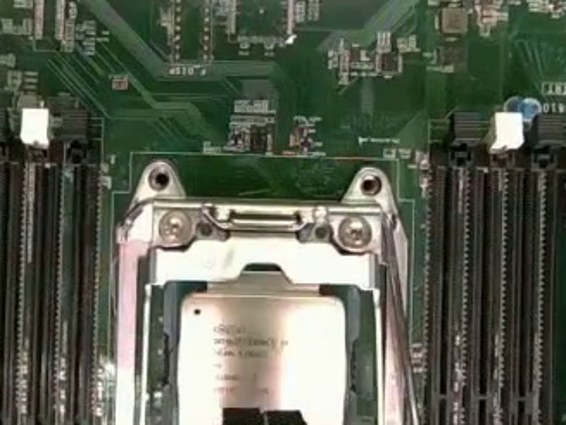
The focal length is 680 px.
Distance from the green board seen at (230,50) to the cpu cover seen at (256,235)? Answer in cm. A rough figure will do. Around 5cm, point to point.
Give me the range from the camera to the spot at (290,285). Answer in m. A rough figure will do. Somewhere near 0.18m.
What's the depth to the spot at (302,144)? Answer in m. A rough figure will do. About 0.18m.
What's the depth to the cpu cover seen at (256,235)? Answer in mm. I'd say 176mm.
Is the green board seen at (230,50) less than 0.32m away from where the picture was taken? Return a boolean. true
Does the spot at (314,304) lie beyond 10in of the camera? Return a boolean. false
